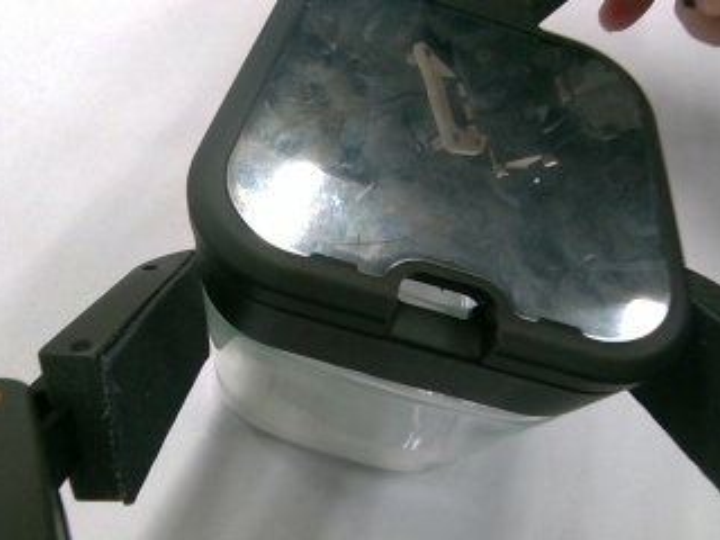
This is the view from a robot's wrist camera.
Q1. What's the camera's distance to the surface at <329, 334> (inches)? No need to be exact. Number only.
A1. 2

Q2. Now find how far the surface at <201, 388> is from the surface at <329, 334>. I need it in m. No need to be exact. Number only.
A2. 0.09

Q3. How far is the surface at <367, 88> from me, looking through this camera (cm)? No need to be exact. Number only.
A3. 7

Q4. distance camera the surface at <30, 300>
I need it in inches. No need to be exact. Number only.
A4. 5

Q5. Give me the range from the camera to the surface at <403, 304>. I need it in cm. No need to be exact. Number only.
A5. 6

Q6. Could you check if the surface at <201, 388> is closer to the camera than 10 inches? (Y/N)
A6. Y.

